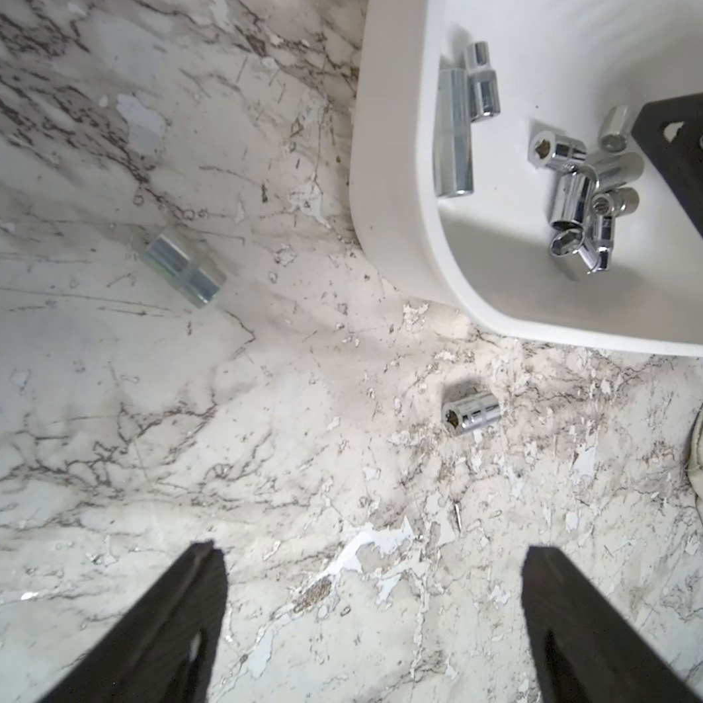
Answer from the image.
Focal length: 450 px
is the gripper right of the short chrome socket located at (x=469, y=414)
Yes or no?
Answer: no
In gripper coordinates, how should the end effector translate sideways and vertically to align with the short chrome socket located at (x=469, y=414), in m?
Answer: 0.048 m to the right, 0.051 m down
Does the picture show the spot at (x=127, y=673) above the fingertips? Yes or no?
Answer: no
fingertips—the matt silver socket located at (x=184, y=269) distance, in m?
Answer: roughly 0.098 m
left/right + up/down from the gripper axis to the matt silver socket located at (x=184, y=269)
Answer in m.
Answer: 0.059 m to the left, 0.036 m up
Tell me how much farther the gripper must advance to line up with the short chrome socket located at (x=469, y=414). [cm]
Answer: roughly 11.1 cm
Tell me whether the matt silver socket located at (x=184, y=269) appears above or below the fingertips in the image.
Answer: above
